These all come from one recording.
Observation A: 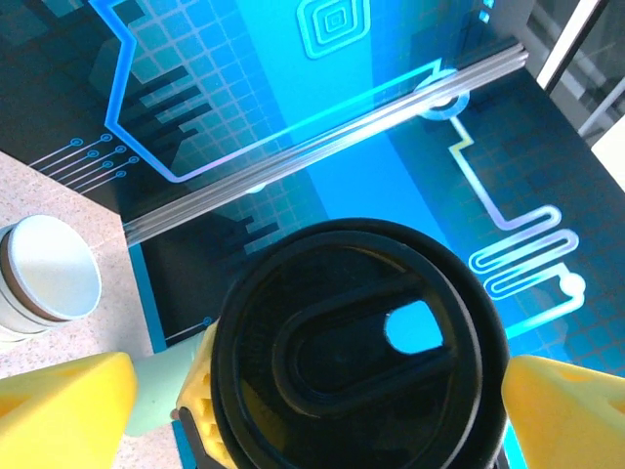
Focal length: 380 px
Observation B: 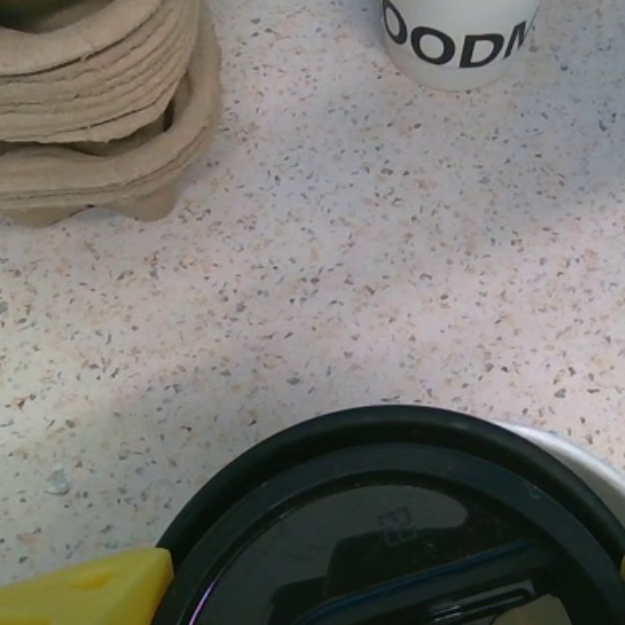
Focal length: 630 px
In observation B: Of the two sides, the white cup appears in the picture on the right.
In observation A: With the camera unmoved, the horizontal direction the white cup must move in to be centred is right.
